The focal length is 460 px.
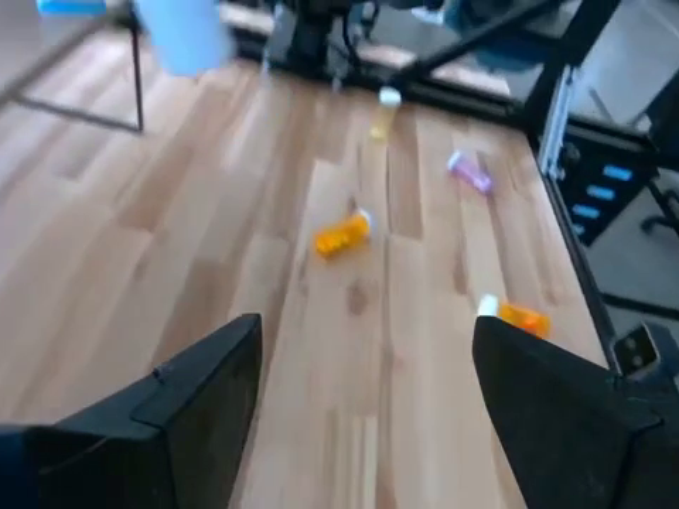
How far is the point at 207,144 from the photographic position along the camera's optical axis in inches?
20.89

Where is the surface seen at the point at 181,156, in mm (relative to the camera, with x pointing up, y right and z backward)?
(109, -175, -507)

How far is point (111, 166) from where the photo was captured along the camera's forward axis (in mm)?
471

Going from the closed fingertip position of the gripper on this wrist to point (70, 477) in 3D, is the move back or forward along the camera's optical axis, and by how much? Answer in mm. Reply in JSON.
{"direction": "back", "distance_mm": 70}

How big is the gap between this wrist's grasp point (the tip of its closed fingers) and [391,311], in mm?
317

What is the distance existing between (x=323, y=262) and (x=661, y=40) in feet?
17.20

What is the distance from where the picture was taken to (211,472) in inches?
2.89

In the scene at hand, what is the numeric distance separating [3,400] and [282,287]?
217 mm

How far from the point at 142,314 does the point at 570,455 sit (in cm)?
35.1

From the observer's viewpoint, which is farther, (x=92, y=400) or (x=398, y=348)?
(x=398, y=348)

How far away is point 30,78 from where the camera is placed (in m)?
0.30

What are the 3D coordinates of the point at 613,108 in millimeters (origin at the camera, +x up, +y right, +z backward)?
(931, 1740, -2912)

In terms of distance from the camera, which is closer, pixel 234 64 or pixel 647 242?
pixel 234 64

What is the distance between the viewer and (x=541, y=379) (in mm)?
78

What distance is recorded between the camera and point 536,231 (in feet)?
1.83

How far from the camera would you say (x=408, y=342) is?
1.323 ft

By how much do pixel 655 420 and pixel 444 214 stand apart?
1.614ft

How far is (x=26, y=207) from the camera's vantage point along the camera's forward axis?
410 mm

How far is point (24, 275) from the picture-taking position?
36.3cm

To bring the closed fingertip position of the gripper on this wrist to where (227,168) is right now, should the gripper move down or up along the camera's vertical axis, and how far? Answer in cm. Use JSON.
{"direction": "up", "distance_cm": 11.5}

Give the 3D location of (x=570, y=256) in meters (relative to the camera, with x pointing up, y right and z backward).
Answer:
(-0.003, 0.273, -0.542)

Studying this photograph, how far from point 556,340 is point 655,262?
6.614ft

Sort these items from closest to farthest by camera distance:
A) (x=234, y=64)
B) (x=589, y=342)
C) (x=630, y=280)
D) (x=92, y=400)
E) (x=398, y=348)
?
(x=92, y=400) < (x=398, y=348) < (x=589, y=342) < (x=234, y=64) < (x=630, y=280)

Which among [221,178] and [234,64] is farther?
[234,64]

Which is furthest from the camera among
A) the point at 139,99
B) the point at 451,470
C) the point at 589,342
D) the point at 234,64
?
the point at 234,64

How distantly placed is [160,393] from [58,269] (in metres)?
0.37

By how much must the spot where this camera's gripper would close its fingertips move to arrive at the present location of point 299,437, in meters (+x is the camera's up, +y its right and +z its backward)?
(-0.111, -0.038, -0.215)
